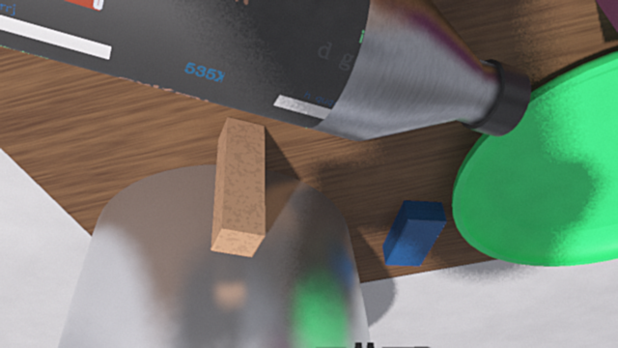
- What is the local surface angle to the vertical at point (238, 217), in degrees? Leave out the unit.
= 0
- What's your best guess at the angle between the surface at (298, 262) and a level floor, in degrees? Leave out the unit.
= 87
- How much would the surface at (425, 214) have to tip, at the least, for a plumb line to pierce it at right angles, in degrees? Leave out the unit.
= 90
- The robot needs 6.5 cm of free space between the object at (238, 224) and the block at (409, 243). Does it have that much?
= yes
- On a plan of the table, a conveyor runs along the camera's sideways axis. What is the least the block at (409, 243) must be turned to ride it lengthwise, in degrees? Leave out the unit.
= 81
